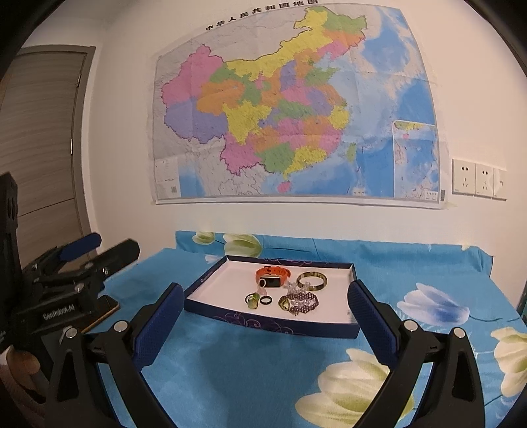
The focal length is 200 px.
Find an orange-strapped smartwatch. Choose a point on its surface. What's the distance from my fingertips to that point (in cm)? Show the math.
Where the fingertips would meet: at (266, 283), depth: about 12.9 cm
Orange-strapped smartwatch: at (273, 280), depth: about 38.6 cm
Ahead = object depth - fingertip depth = 38.6 - 12.9 = 25.7 cm
Right of the fingertips: about 1.6 cm
Down from the fingertips: about 6.6 cm
Total distance = sqrt(ahead^2 + right^2 + down^2) = sqrt(25.7^2 + 1.6^2 + 6.6^2) = 26.6 cm
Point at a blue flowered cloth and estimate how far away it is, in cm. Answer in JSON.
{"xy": [214, 373], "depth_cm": 20.3}
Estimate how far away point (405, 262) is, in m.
0.407
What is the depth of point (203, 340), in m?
0.260
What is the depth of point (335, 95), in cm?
38.7
